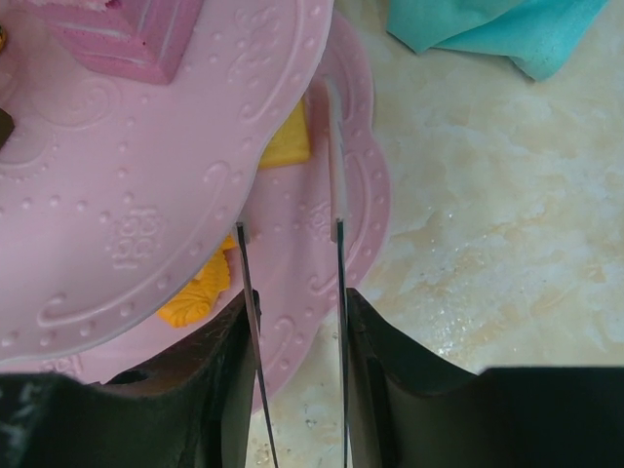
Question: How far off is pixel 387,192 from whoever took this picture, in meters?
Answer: 0.194m.

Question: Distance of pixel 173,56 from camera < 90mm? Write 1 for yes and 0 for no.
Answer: 0

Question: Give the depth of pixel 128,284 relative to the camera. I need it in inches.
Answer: 3.7in.

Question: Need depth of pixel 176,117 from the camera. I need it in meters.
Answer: 0.112m.

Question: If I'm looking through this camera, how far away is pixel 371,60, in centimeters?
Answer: 23.2cm.

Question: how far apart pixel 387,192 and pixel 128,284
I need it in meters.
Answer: 0.129m.

